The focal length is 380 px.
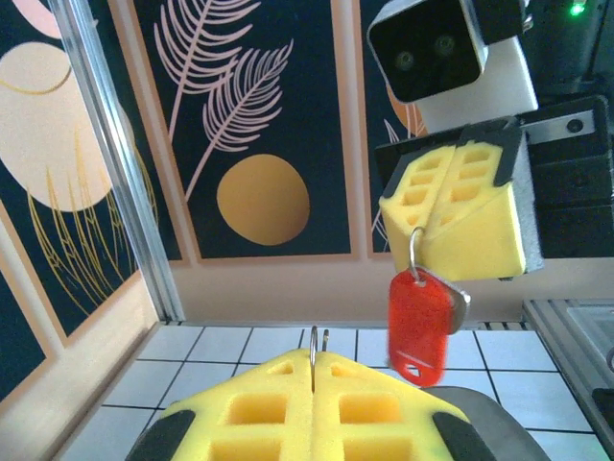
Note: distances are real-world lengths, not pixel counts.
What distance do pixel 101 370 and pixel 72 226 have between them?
10.01 inches

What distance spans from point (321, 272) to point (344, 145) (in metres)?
0.26

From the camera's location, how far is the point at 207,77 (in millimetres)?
625

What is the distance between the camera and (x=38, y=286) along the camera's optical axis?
538mm

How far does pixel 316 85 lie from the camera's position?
60.8cm

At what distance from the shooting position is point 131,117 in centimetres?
67.4

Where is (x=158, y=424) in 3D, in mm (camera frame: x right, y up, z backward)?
(-24, -31, -60)

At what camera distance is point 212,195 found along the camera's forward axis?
0.72 m

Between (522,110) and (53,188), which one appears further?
(53,188)

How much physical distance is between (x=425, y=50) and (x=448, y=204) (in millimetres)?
75

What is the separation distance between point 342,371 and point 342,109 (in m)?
0.59

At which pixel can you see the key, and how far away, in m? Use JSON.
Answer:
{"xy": [419, 317], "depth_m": 0.128}

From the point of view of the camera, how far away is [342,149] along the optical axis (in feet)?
2.13

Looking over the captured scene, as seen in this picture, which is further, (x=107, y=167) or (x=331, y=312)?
(x=331, y=312)

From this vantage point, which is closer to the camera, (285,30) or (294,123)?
(285,30)

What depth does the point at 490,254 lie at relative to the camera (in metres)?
0.13

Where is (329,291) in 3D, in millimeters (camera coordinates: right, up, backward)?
(50, -120, -775)

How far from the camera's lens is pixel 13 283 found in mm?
501
